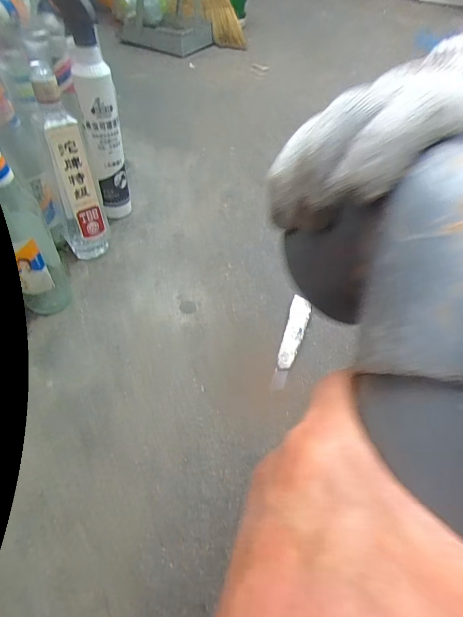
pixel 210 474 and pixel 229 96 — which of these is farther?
pixel 229 96

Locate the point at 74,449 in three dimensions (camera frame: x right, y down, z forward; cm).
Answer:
(-18.5, 16.7, 44.6)

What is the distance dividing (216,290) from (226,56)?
4.376 ft

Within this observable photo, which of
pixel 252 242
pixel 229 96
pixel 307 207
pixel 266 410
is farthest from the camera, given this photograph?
pixel 229 96

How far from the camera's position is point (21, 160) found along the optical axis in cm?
53.8

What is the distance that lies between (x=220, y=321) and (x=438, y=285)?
482 mm

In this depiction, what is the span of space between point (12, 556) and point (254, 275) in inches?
19.54

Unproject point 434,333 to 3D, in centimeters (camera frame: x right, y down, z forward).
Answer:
(6.4, 0.8, 11.9)

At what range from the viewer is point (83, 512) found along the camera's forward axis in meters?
0.40

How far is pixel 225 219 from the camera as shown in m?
0.77

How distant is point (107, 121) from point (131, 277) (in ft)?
0.84

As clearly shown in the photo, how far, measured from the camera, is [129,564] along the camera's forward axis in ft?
1.24

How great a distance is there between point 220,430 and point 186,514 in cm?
10.2

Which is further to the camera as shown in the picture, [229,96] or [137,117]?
[229,96]

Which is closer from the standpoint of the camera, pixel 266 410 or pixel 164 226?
pixel 266 410

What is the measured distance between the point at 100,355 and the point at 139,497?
0.20 meters

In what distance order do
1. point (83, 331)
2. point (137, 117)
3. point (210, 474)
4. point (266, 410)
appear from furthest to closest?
point (137, 117) > point (83, 331) > point (266, 410) > point (210, 474)

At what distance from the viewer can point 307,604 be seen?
0.09 meters

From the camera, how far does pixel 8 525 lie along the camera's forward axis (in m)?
0.39

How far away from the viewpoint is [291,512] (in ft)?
0.37

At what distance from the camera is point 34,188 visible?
0.57m

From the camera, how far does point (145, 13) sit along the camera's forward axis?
161.2 centimetres

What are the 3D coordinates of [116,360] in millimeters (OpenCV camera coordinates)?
(-163, 74, 534)
